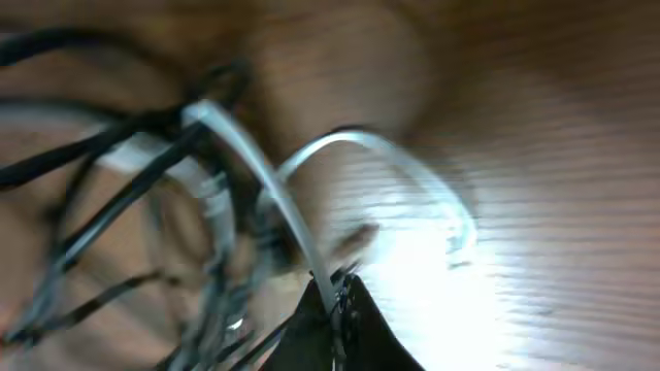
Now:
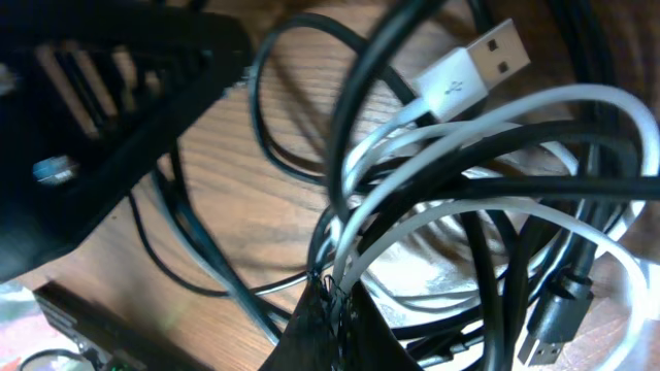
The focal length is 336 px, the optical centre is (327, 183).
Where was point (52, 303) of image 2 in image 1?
out of view
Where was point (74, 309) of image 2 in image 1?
out of view
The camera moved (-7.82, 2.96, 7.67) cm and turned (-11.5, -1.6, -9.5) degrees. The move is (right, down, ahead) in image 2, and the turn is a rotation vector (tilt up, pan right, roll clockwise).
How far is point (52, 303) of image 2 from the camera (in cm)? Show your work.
Match in image 1: out of view, so can't triangulate
Depth ≈ 39.7 cm
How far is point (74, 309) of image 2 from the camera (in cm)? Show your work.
Match in image 1: out of view, so can't triangulate
Depth ≈ 38.3 cm
